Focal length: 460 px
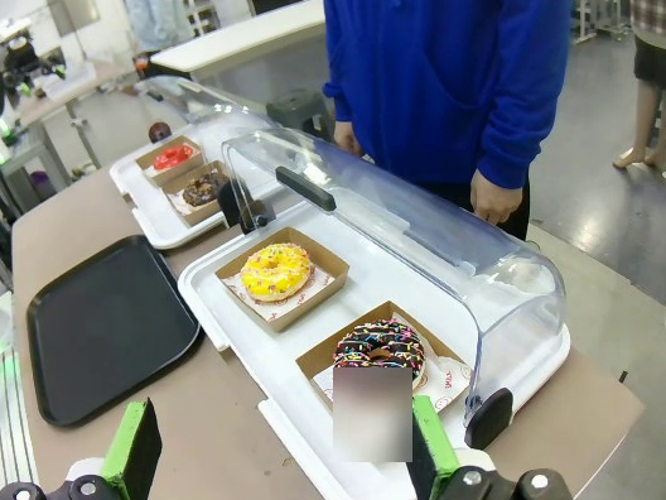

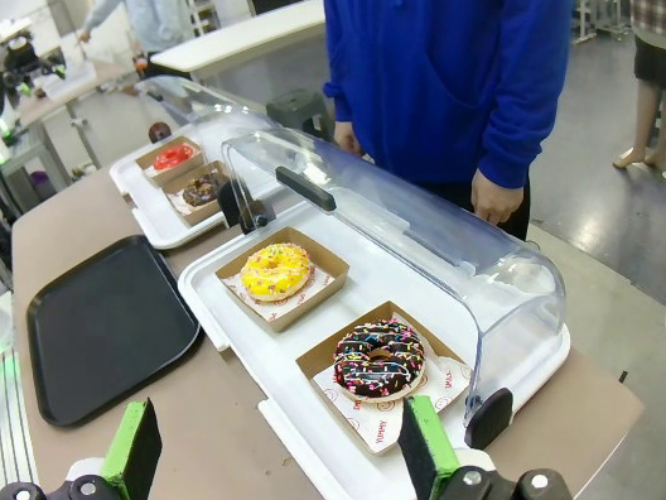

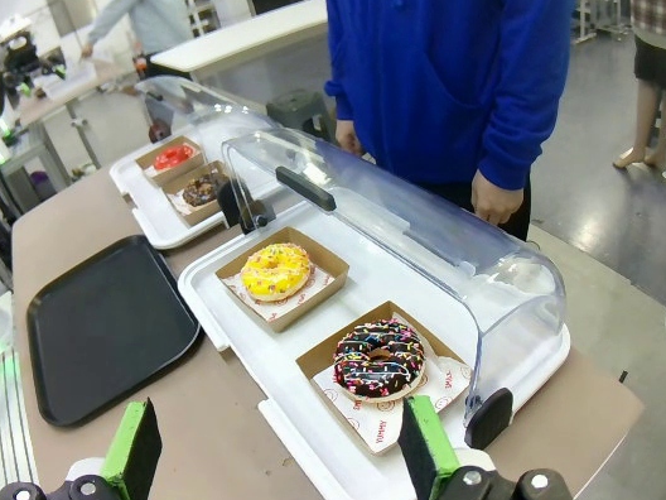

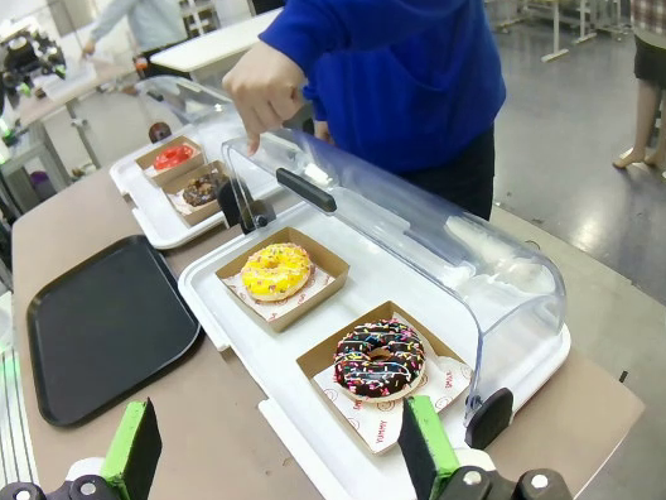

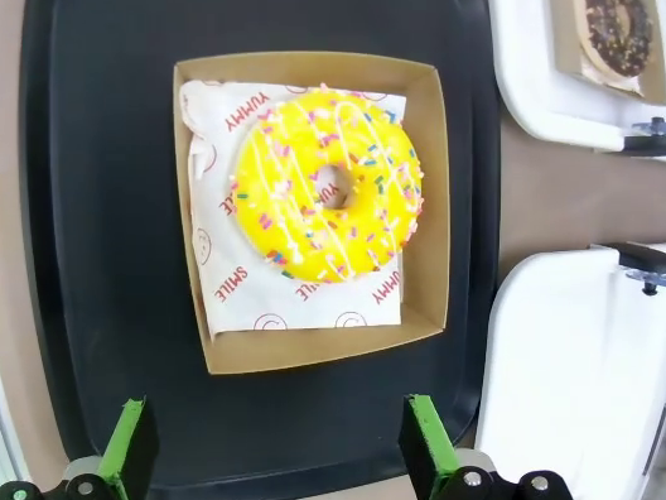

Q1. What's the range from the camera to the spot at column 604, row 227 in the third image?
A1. 173.4 cm

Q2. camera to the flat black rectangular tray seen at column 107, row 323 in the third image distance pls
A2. 62.2 cm

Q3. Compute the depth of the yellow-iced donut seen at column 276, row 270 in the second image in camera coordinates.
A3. 58.0 cm

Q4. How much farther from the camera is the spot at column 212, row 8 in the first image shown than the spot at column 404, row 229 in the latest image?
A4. 362.4 cm

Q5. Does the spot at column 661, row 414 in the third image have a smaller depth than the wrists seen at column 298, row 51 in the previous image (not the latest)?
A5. no

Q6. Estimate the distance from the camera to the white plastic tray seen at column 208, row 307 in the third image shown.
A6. 59.5 cm

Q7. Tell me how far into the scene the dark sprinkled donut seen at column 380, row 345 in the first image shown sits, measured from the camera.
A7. 45.6 cm

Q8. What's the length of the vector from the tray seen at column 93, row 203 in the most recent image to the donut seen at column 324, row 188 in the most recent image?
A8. 11.7 cm

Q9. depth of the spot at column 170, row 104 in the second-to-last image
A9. 73.6 cm

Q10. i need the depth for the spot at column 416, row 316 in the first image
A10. 52.4 cm

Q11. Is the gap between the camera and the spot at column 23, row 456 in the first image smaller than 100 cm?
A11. yes

